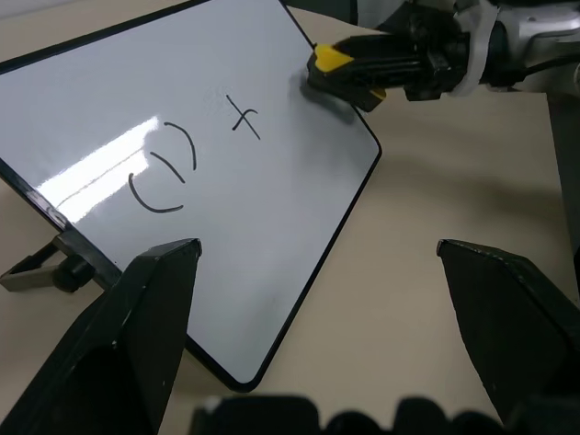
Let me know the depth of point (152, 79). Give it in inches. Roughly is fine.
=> approximately 8in
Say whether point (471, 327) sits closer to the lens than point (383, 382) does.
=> yes
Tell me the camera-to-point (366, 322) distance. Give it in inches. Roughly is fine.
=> approximately 9in
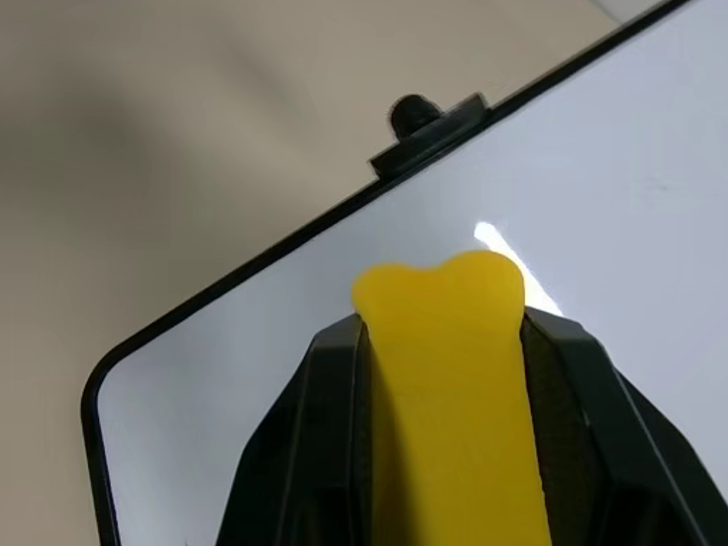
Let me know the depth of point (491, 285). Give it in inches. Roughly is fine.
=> approximately 4in
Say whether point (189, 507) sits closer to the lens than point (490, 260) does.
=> no
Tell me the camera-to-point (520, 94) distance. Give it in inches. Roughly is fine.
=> approximately 6in
